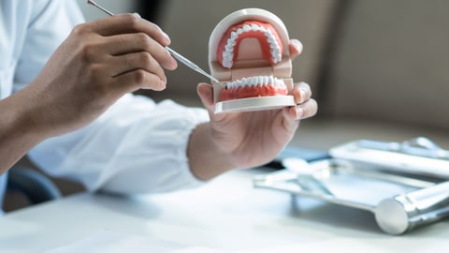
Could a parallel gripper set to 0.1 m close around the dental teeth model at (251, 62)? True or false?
True.

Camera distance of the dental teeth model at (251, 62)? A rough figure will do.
1.07 m.

